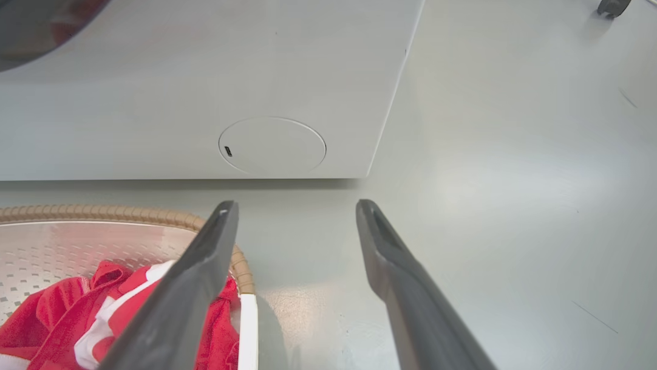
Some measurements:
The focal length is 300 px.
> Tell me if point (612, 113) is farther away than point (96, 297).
Yes
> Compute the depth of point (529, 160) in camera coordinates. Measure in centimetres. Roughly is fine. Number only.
42
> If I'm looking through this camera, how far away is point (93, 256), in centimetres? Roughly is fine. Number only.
25
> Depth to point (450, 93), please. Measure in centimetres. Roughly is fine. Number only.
49
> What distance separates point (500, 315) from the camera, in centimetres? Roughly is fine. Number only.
31
